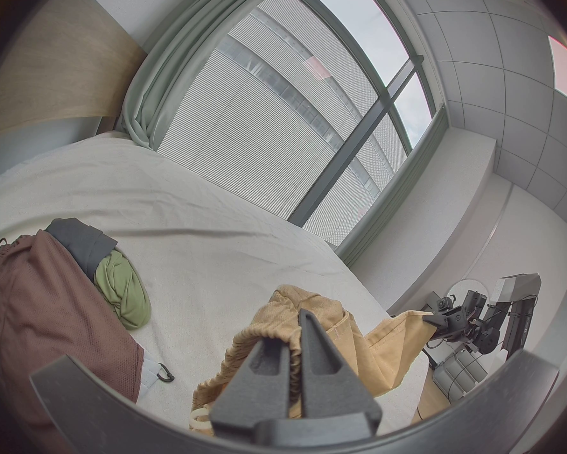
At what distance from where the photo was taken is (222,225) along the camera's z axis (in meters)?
0.65

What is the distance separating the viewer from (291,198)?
152.5 centimetres

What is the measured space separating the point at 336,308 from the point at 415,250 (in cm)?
216.1

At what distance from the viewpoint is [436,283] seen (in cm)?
172.3

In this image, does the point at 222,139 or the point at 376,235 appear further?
the point at 376,235

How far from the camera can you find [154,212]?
0.43 metres

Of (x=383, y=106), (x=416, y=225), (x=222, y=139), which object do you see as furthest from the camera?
(x=416, y=225)

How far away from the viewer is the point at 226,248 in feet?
1.78

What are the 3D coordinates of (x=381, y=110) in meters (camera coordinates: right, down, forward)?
(0.938, -1.120, 1.219)

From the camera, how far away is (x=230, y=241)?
59.5cm

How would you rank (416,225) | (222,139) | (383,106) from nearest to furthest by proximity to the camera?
(222,139)
(383,106)
(416,225)

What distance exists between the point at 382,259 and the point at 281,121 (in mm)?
1919

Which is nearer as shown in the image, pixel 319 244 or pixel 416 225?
pixel 319 244

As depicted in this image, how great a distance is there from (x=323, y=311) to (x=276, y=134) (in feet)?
4.24

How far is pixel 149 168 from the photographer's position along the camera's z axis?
1.986 ft

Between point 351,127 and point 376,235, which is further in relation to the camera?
point 376,235

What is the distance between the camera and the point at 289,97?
101.8 cm

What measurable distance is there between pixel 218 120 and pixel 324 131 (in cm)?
87.0

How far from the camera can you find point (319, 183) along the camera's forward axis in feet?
4.93

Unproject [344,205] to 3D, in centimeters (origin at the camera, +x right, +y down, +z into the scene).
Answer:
(64.9, -23.0, 168.4)

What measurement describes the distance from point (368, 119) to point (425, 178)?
1.24 meters

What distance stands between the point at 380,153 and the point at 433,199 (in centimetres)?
95.7

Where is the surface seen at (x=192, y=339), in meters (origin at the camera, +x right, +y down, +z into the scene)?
(-0.166, 0.202, 0.241)
